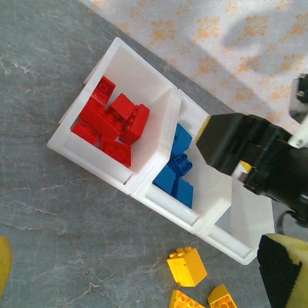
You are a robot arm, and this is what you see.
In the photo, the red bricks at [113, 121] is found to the left of the gripper.
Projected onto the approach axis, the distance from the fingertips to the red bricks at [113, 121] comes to 27.1 centimetres.
